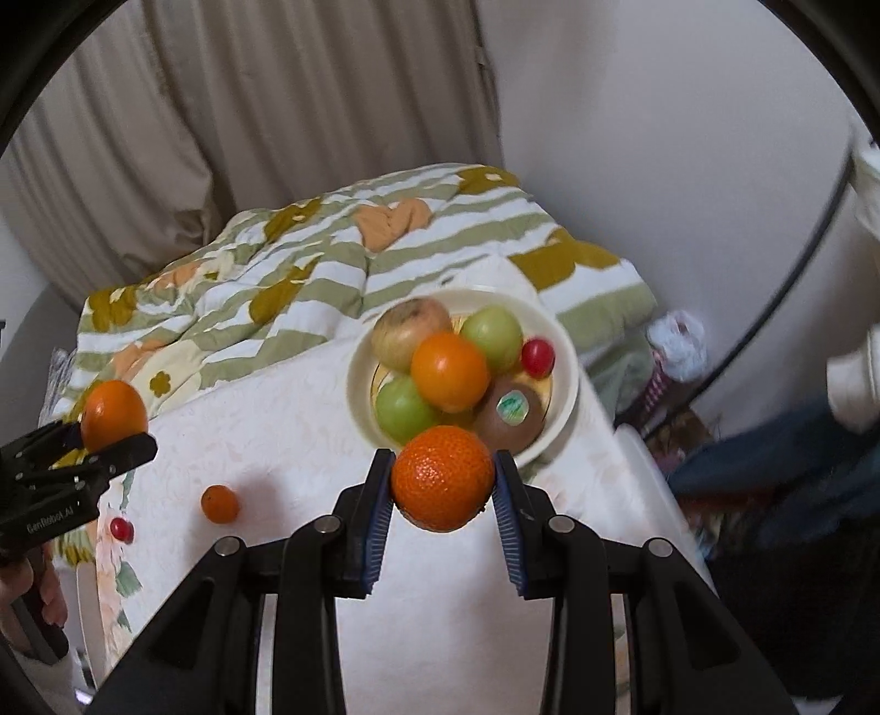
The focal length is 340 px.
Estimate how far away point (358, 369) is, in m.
0.302
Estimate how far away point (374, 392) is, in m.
0.308
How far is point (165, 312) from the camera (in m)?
0.759
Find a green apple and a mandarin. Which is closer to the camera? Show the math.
Green apple: at (493, 329), depth ≈ 27.1 cm
Mandarin: at (444, 472), depth ≈ 9.8 cm
Compare the depths: 9.8 < 27.1
Closer to the camera: mandarin
